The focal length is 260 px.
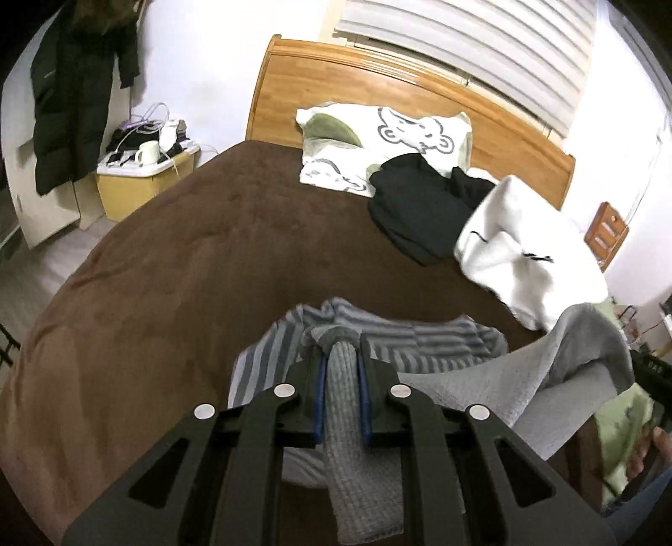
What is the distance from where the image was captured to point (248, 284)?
0.391 m

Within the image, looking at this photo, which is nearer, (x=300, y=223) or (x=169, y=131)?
(x=300, y=223)

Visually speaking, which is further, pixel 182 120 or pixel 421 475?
pixel 182 120

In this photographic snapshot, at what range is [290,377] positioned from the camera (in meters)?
0.093

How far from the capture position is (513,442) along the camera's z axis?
0.163 ft

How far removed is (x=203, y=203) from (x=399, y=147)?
644 millimetres

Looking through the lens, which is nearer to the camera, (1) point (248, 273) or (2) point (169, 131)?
(1) point (248, 273)

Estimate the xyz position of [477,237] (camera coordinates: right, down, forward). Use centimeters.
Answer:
(35.7, -10.7, 58.8)

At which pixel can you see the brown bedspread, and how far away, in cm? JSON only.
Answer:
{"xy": [188, 261], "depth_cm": 38.4}

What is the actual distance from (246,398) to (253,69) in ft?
3.988

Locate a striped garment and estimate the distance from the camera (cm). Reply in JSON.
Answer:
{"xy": [420, 340], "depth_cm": 35.6}

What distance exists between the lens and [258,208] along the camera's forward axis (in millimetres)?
547

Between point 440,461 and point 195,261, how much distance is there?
43.7 cm

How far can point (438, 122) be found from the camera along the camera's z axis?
2.491 ft

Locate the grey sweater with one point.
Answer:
[453,391]

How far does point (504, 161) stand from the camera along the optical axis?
33.36 inches

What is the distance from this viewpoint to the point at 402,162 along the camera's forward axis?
766 millimetres

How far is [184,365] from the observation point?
26.7 centimetres

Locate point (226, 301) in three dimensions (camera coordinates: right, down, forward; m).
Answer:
(-0.165, 0.032, 0.355)

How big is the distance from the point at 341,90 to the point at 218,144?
0.678 metres
